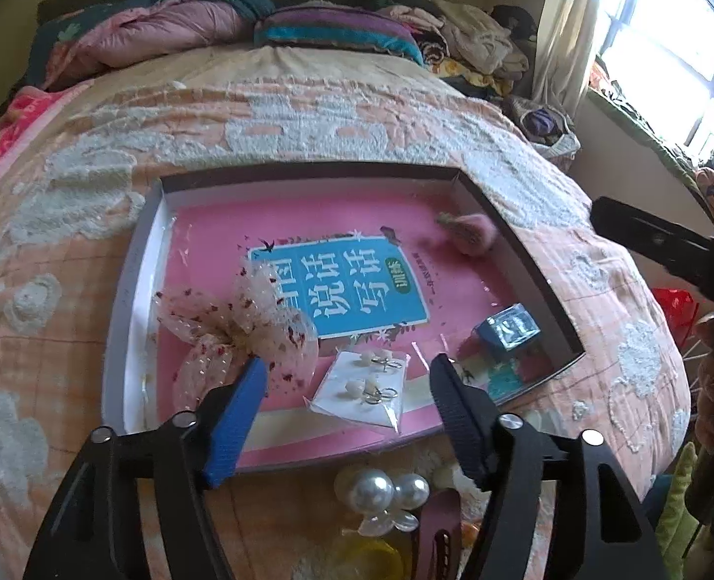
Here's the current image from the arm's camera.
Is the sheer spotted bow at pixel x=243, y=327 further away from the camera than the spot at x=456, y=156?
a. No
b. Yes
a
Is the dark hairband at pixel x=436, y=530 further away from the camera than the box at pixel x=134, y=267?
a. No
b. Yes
a
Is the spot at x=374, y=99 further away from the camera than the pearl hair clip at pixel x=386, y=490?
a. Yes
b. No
a
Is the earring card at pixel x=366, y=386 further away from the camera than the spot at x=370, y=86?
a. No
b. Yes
a
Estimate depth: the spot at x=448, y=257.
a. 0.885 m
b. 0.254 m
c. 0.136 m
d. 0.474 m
b
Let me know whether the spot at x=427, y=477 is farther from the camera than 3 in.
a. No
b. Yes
b
